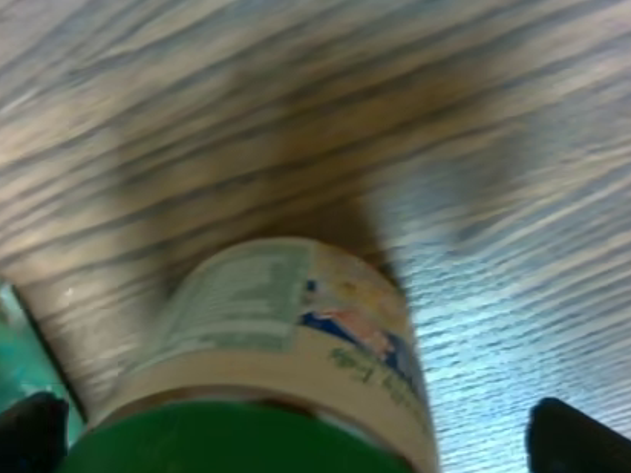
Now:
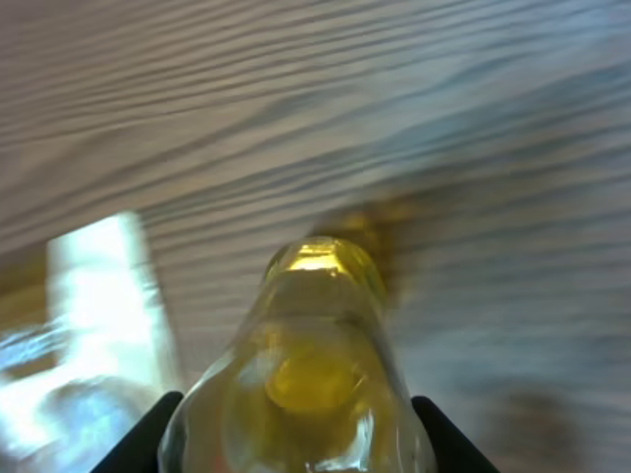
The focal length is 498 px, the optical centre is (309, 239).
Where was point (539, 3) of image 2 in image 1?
out of view
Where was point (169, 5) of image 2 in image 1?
out of view
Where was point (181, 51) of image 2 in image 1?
out of view
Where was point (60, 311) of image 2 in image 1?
out of view
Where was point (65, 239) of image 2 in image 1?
out of view
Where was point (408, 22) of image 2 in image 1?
out of view
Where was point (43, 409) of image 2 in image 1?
out of view
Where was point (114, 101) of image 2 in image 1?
out of view
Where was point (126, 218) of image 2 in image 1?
out of view
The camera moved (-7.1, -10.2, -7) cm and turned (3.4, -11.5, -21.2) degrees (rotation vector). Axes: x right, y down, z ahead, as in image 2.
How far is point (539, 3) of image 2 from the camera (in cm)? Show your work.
In image 1: out of view, so can't triangulate
Estimated depth: about 15.1 cm
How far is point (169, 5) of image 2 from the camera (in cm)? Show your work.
In image 1: out of view, so can't triangulate
Estimated depth: about 20.0 cm
